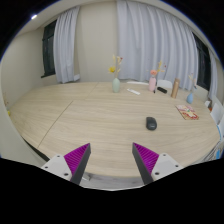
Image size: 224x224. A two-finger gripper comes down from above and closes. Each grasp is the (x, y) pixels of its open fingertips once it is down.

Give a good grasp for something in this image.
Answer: [[144, 121], [157, 126]]

